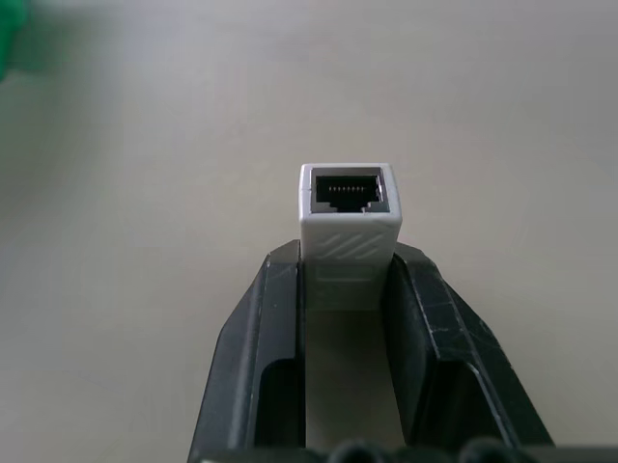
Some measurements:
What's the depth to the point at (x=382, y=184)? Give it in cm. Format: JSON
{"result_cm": 8.1}
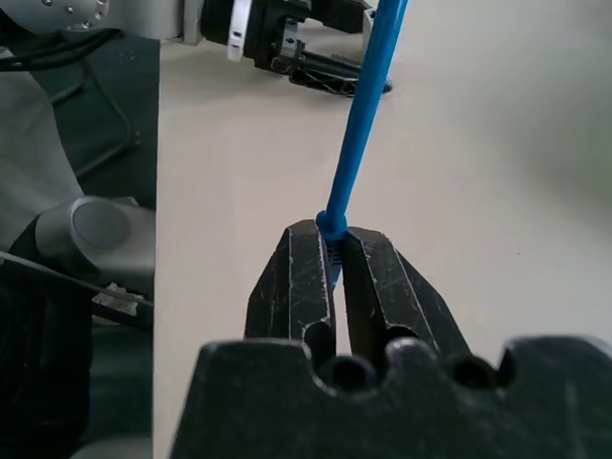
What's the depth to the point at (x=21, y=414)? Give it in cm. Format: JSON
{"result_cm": 34.3}
